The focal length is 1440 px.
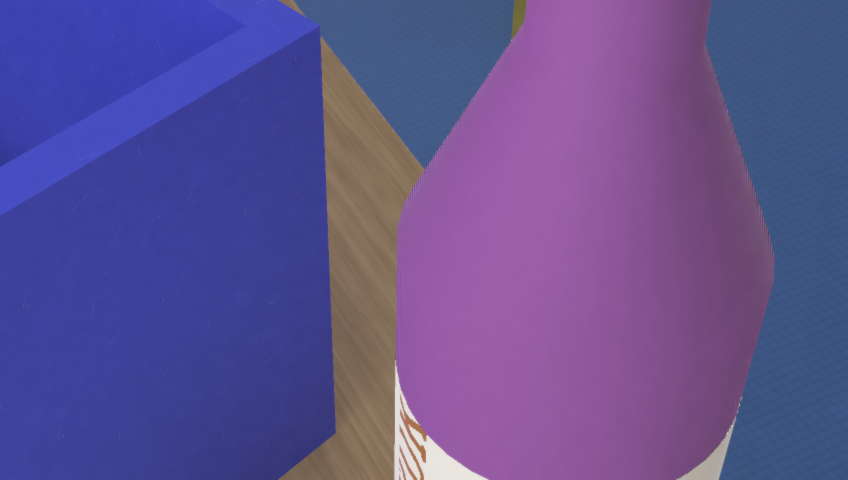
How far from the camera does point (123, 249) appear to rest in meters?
0.352

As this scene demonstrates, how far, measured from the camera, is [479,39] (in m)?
1.846

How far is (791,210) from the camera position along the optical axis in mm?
1632

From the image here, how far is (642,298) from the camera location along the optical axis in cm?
25.7

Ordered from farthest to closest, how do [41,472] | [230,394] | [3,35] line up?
[3,35] > [230,394] > [41,472]

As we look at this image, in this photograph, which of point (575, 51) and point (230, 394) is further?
point (230, 394)

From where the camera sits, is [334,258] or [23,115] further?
[334,258]

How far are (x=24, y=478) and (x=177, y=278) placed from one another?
64mm

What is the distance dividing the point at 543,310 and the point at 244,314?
0.165 m

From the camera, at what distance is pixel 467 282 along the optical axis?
266mm

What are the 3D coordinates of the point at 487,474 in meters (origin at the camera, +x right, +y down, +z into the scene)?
(0.013, 0.048, 0.291)

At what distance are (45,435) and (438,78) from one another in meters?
1.448

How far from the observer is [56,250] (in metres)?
0.334

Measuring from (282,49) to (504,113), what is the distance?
0.386 ft

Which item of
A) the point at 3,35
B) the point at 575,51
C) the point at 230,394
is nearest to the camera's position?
the point at 575,51

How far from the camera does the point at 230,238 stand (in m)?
0.383

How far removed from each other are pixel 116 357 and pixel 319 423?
0.115m

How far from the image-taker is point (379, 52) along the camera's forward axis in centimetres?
182.3

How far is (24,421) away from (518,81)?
0.173 meters

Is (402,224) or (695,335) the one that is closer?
(695,335)

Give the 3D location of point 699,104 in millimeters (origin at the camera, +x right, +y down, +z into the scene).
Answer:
(48, -24, 250)

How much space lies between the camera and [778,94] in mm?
1779

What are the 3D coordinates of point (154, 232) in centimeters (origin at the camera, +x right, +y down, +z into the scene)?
(-6.7, -0.2, 35.8)
